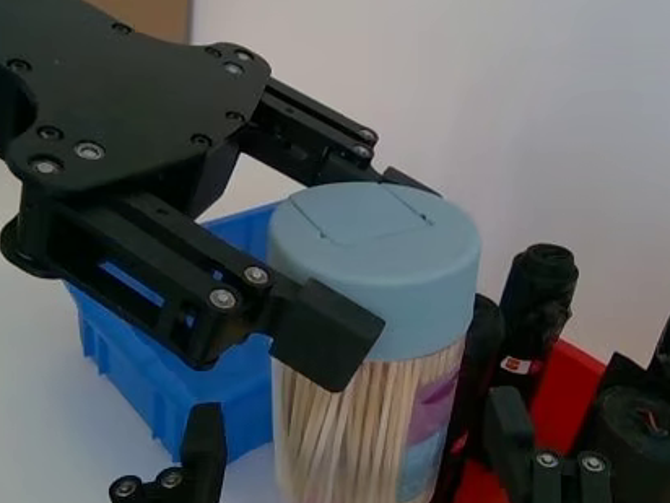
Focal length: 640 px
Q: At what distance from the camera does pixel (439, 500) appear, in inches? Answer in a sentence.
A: The scene depth at pixel (439, 500) is 14.6 inches.
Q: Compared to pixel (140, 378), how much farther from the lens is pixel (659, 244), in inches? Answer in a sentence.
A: Compared with pixel (140, 378), pixel (659, 244) is farther from the lens by 3.0 inches.
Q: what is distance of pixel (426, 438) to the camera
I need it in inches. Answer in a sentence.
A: Pixel (426, 438) has a depth from the camera of 6.2 inches.
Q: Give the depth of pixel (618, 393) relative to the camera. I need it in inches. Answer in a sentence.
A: The distance between the lens and pixel (618, 393) is 11.0 inches.
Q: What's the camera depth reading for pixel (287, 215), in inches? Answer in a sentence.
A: The z-distance from the camera to pixel (287, 215) is 5.8 inches.
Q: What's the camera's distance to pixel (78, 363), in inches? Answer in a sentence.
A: The distance between the lens and pixel (78, 363) is 18.5 inches.
